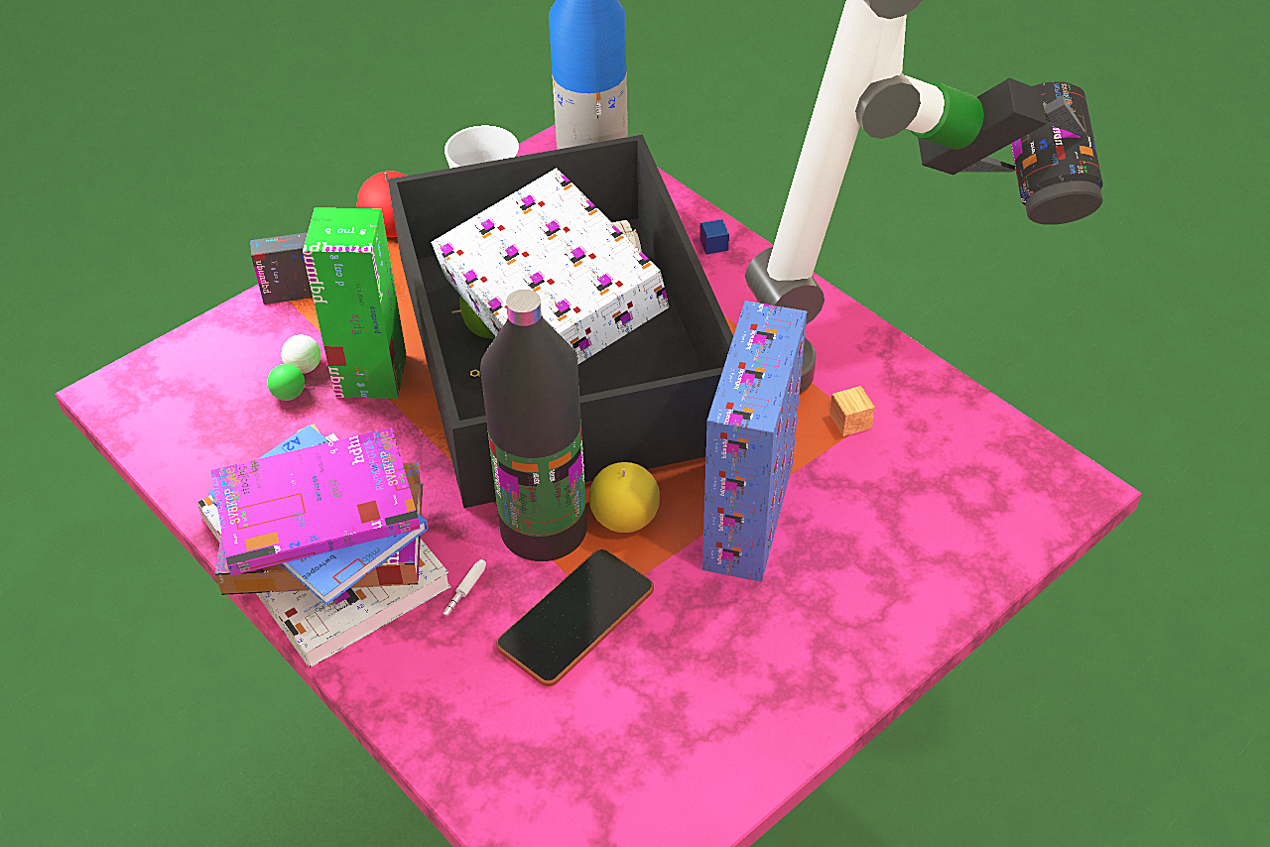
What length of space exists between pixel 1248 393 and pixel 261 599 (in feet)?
6.489

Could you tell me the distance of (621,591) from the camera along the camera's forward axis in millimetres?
1505

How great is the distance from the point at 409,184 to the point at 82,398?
0.430m

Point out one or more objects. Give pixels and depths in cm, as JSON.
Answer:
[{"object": "book", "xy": [313, 501], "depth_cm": 148.6}, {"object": "ball", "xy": [302, 353], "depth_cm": 169.4}]

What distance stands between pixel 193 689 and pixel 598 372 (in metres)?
1.058

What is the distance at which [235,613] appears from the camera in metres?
2.509

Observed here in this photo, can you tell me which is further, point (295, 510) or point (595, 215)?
point (595, 215)

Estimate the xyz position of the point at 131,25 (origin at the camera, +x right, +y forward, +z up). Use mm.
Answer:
(-1189, 3669, 940)

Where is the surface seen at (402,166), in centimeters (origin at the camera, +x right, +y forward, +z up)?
(-49.3, 329.2, 54.5)

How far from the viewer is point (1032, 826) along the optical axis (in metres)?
2.235

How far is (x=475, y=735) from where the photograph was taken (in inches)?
55.45

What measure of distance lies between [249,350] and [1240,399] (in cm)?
185.3

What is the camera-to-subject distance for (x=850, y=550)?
154.6cm

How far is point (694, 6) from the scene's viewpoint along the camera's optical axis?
3.692 meters

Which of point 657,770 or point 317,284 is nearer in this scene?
point 657,770

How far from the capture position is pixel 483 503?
159.2cm

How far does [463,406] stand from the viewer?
5.522 feet
